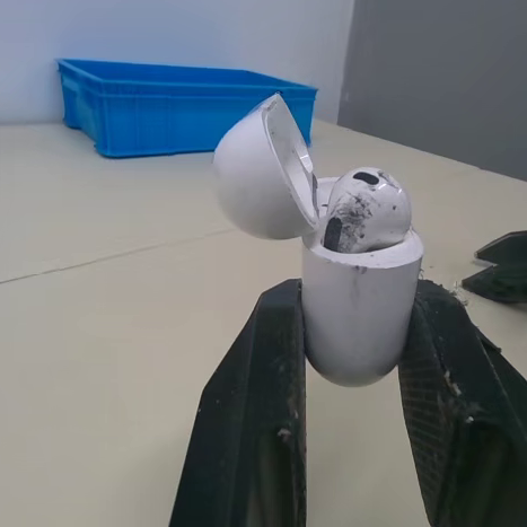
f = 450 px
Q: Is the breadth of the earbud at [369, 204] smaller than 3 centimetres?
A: Yes.
